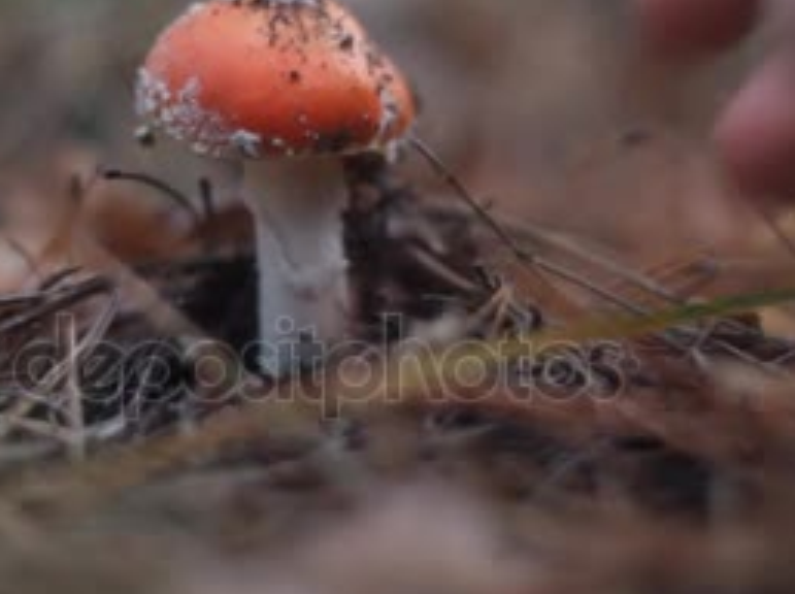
I'm about to grab the white mushroom stem. How wide is it?
~0.5 inches
How much length does the white mushroom stem have?
~1.2 inches
The fly agaric mushroom located at (283, 134) — depth?
~9.0 inches
